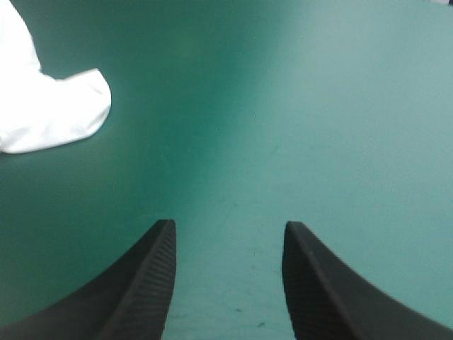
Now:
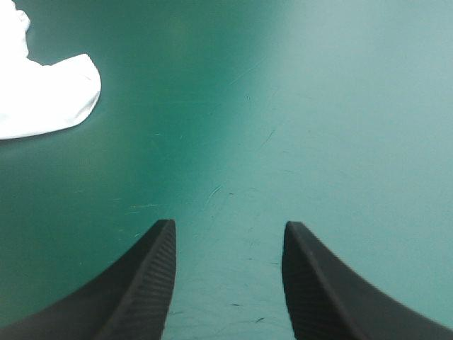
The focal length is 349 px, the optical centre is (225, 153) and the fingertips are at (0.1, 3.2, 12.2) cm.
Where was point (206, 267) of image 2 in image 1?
[210, 274]
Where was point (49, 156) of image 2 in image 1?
[63, 165]
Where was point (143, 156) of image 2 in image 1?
[151, 166]
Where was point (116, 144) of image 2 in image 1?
[125, 155]
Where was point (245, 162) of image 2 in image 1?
[250, 175]
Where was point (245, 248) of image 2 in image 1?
[248, 256]
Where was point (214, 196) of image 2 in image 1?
[219, 207]
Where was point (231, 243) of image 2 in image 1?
[235, 252]
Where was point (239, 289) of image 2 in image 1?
[242, 295]
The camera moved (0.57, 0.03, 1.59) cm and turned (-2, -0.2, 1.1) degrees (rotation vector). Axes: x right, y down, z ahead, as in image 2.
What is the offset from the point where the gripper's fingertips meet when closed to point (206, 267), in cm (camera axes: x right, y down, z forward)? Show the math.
In image 1: (210, 274)
Lens distortion: small
Corrected for the turn = (210, 274) rotated by (2, 0.2, -1.1) degrees = (214, 261)
Disparity in x = 214 - 206 = 8 px, too small to triangulate
Depth: about 26.1 cm
Right of the camera = (x - centre x) * depth / focal length = (206 - 225) * 26.1 / 349 = -1.4 cm
Down from the camera = (y - centre y) * depth / focal length = (267 - 153) * 26.1 / 349 = 8.5 cm
From the fingertips = (right, down, depth) - fingertips = (-1.4, 8.5, 26.1) - (0.1, 3.2, 12.2) = (-1.5, 5.3, 13.9) cm
Between the fingers? no
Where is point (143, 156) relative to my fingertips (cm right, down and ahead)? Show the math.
In image 1: (151, 166)
Lens distortion: small
Corrected for the turn = (151, 166) rotated by (2, 0.2, -1.1) degrees = (152, 155)
Disparity in x = 152 - 143 = 9 px, too small to triangulate
Depth: about 31.9 cm
Right of the camera = (x - centre x) * depth / focal length = (143 - 225) * 31.9 / 349 = -7.5 cm
Down from the camera = (y - centre y) * depth / focal length = (156 - 153) * 31.9 / 349 = 0.3 cm
From the fingertips = (right, down, depth) - fingertips = (-7.5, 0.3, 31.9) - (0.1, 3.2, 12.2) = (-7.6, -2.9, 19.7) cm
Between the fingers? no
